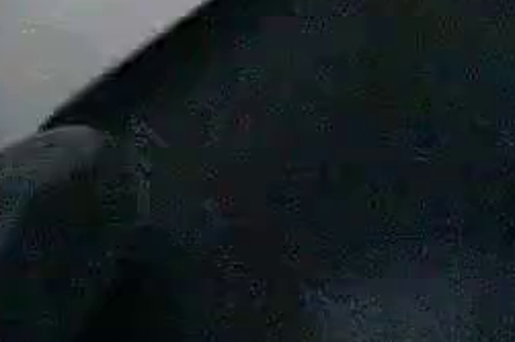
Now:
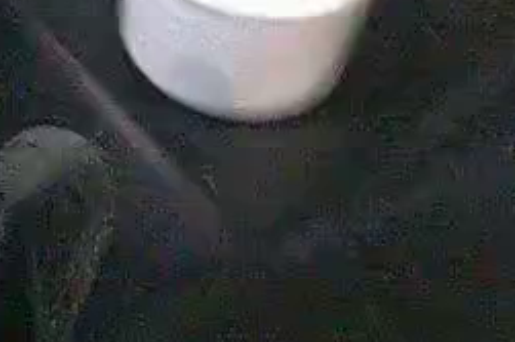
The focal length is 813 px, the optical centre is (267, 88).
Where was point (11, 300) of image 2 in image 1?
on the gripper
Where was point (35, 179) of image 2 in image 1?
on the gripper
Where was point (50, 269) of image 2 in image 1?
on the gripper
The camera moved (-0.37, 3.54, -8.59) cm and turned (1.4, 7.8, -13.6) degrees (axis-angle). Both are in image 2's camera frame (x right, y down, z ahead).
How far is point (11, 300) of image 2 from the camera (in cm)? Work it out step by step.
Same point in image 1: it moves with the camera, so can't triangulate
Estimated depth ≈ 7.1 cm
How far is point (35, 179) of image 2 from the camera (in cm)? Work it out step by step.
Same point in image 1: it moves with the camera, so can't triangulate
Estimated depth ≈ 8.0 cm
